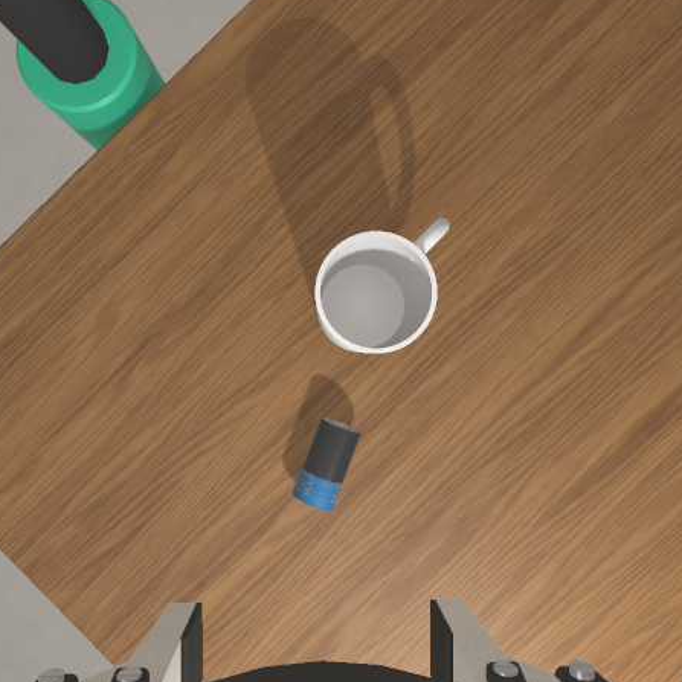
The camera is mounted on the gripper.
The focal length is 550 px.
**Question:** Would the mug at [377, 290] be more than 30 inches from the camera in this shot? True or false?
**Answer:** False

**Question:** what depth is the battery at [327, 464] at
[inches] Roughly is fine. Leave out the unit.
**Answer:** 15

**Question:** Determine whether point [131, 188] is positioned at a distance of less than 10 inches from the camera. True or false?
**Answer:** False

**Question:** Let me know the depth of point [615, 356]. [inches] Roughly is fine. Leave out the unit.
**Answer:** 17

**Question:** what is distance of point [664, 223] to the camera
[inches] Roughly is fine. Leave out the unit.
**Answer:** 17

**Question:** Camera distance of point [258, 157]? [inches] Roughly is fine. Leave out the unit.
**Answer:** 17

**Question:** Find the depth of point [604, 174]. [inches] Roughly is fine. Leave out the unit.
**Answer:** 17

